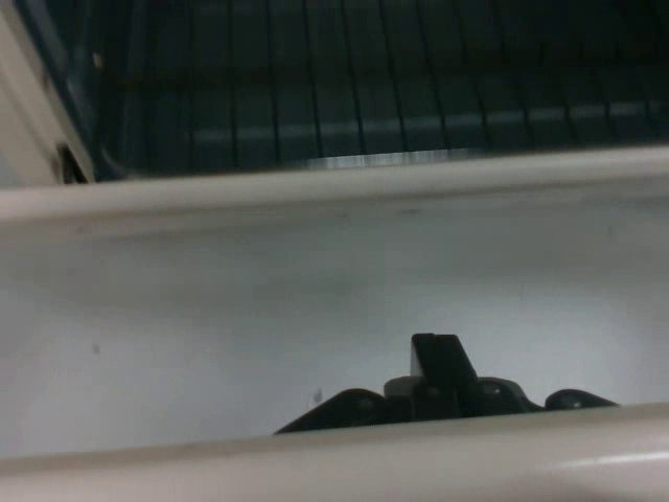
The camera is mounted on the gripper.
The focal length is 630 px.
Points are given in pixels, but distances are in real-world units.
The segment joining point (x=423, y=242) and point (x=114, y=275) has a length of 18.9cm.
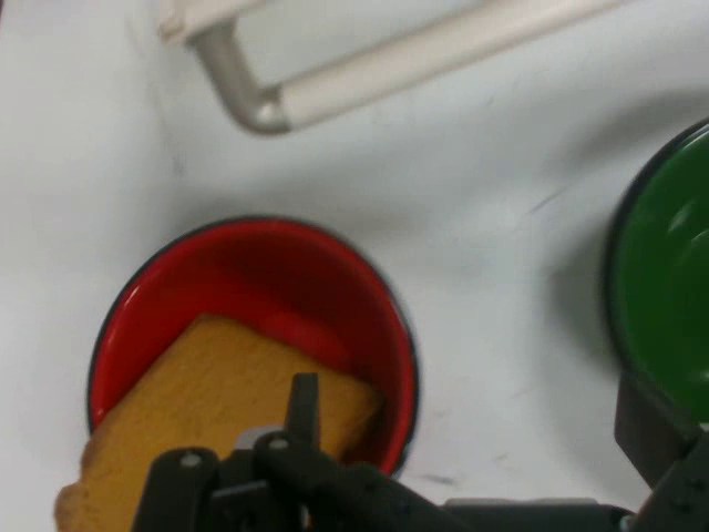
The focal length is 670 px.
The segment joining the red bowl near (x=267, y=267) and point (x=264, y=251) has a length of 1.5cm.
